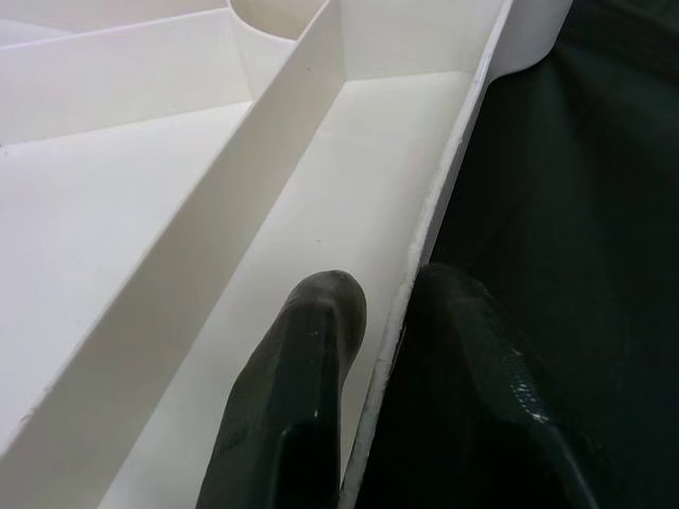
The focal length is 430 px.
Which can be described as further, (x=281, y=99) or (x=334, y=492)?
(x=281, y=99)

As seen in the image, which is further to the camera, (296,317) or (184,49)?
(184,49)

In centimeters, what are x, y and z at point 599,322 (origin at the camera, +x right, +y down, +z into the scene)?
(8.5, 2.3, 14.3)

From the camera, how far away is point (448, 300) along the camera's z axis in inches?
3.03

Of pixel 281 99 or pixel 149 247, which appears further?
pixel 281 99

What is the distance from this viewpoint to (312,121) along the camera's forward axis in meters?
0.20

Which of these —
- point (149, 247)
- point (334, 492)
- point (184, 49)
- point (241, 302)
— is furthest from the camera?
point (184, 49)

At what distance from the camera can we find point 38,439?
9.4cm

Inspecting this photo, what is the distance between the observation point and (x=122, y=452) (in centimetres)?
12.6

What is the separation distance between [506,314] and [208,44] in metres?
0.20

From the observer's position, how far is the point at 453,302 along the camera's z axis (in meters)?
0.08

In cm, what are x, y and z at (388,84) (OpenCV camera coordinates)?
(2.3, -8.3, 21.6)

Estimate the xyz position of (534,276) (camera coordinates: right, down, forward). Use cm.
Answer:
(6.8, 0.9, 15.6)

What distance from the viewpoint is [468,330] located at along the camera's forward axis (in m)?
0.07

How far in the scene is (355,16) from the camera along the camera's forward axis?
7.87 inches

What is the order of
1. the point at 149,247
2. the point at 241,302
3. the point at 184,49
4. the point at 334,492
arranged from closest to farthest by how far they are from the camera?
1. the point at 334,492
2. the point at 149,247
3. the point at 241,302
4. the point at 184,49

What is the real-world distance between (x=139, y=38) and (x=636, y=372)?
0.788ft

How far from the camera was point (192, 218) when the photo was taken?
0.13 meters

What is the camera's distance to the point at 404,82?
8.54 inches

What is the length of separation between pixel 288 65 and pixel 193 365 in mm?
120

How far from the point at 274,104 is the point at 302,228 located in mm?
50

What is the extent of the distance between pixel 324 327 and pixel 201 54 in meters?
0.19

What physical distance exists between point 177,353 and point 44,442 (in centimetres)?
4.9
